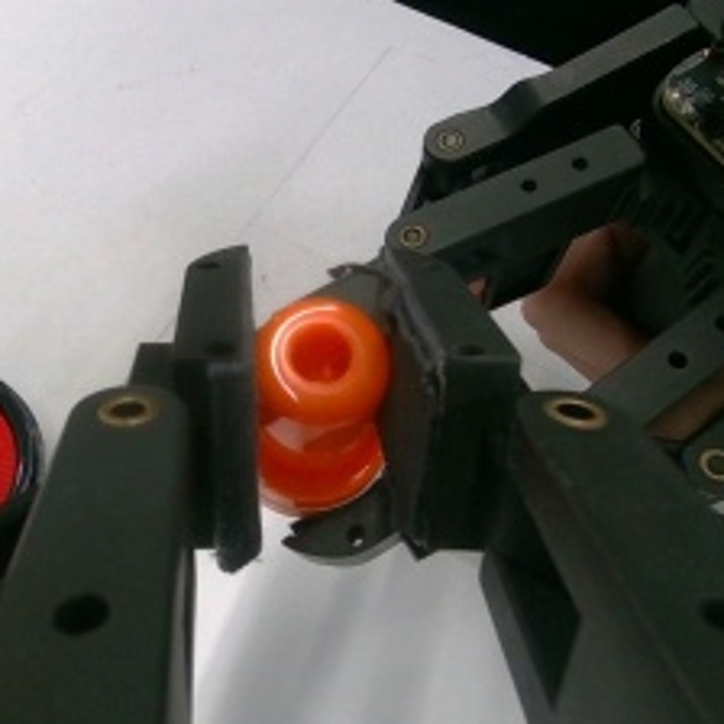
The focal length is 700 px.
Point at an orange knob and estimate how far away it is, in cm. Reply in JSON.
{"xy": [318, 340], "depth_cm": 10.4}
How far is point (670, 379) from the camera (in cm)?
11.2
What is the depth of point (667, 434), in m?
0.12
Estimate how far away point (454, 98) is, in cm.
37.1
